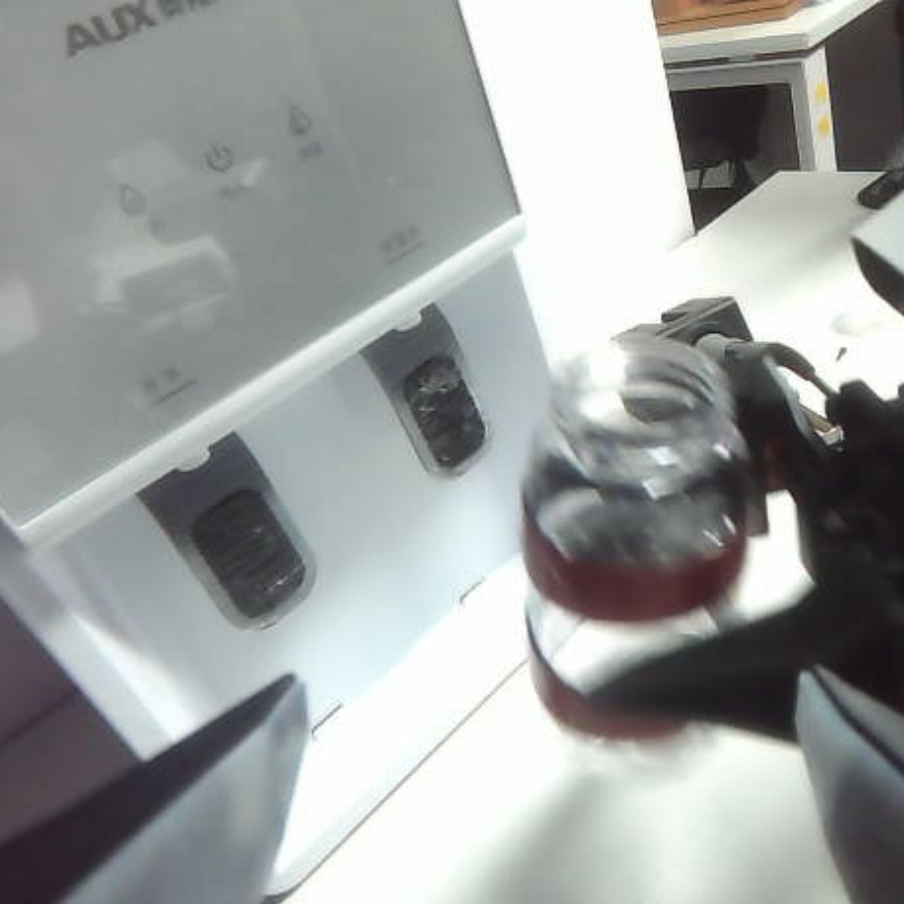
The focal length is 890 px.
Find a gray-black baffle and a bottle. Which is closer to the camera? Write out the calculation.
Gray-black baffle: at (443, 405), depth ≈ 39.3 cm
Bottle: at (632, 537), depth ≈ 21.1 cm
Comparison: 21.1 < 39.3
Closer to the camera: bottle
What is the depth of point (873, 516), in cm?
23.6
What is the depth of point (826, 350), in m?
0.62
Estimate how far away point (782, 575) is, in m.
0.47
